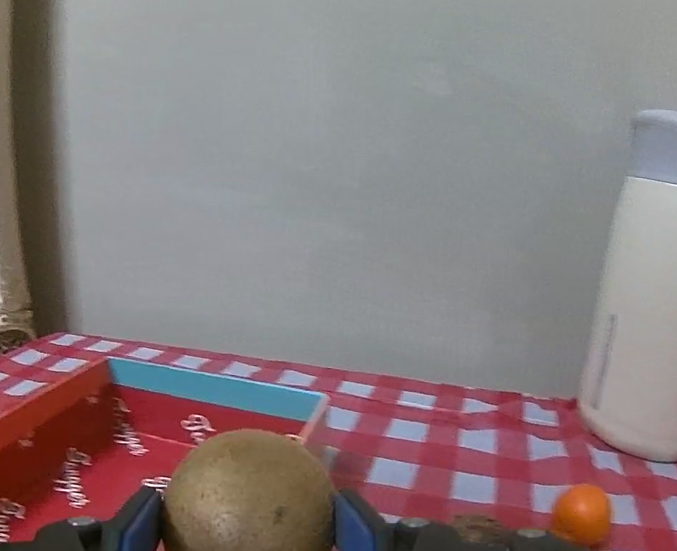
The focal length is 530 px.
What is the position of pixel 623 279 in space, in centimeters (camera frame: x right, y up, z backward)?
(22.2, 0.6, -37.6)

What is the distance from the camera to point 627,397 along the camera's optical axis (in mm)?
370

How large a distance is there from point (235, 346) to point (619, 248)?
1.356ft

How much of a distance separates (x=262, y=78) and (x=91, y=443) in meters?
0.392

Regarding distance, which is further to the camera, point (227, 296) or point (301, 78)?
point (227, 296)

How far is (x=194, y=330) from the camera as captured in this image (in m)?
0.605

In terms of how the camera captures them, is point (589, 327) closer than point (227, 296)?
Yes

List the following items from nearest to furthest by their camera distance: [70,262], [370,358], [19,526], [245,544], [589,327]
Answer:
[245,544] < [19,526] < [589,327] < [370,358] < [70,262]

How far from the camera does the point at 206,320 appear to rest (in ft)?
1.967

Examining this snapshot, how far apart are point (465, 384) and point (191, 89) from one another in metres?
0.427

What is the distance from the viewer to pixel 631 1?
42.2 centimetres

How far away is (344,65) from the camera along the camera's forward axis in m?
0.510

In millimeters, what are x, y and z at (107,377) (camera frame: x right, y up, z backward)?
(-165, -70, -355)

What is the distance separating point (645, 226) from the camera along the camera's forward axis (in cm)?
35.7

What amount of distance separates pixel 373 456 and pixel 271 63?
1.297 ft

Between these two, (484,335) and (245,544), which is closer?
(245,544)

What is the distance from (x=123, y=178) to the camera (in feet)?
1.952

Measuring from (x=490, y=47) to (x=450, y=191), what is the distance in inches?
5.92

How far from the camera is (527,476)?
0.342m

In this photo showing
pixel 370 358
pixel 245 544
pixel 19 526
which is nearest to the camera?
pixel 245 544

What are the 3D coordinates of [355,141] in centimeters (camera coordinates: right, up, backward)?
(2.0, 13.3, -52.3)

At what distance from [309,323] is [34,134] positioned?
17.45 inches

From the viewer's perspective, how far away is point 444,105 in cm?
49.4
